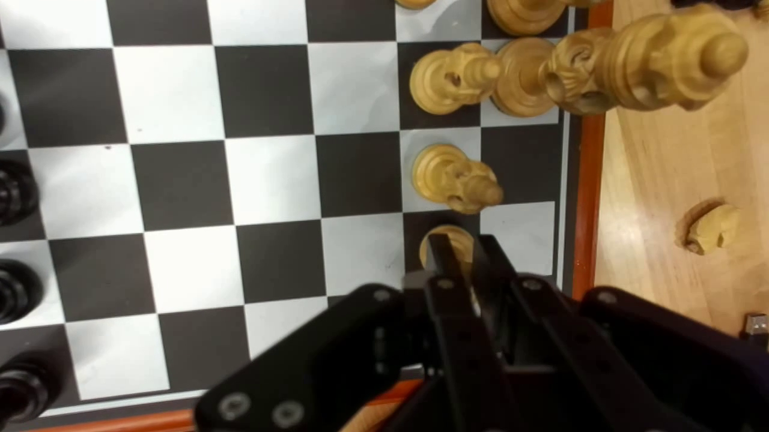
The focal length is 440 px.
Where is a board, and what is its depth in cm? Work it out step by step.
Location: (360, 171)
Edges: (32, 215), (573, 215)
Apparent size = 573 - 32 = 541 px
Physical size ~ 25.6 cm
Distance from the camera = focal length * physical size / apparent size = 440 * 25.6 / 541 = 20.8 cm
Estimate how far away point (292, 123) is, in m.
0.202
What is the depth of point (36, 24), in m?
0.178
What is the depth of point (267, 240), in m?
0.211
